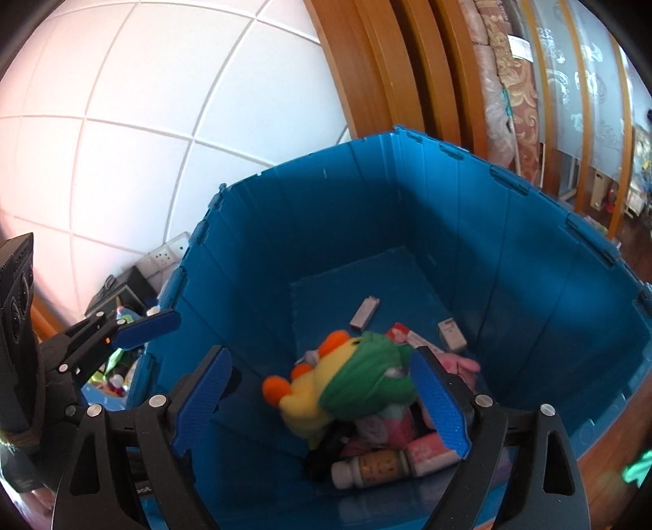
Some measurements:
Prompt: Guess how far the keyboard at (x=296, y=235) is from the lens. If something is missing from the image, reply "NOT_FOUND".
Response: NOT_FOUND

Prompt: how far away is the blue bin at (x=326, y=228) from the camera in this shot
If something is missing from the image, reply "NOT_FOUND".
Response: ~22.3 in

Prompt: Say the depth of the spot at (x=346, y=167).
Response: ~19.3 in

